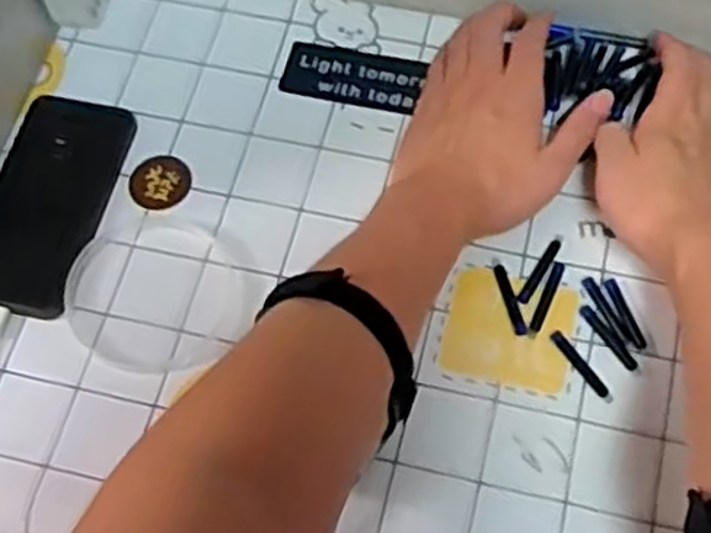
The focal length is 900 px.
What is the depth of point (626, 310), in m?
0.532
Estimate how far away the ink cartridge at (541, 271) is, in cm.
54.0
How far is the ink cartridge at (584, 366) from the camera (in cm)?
52.3
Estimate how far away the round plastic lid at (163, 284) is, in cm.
55.0
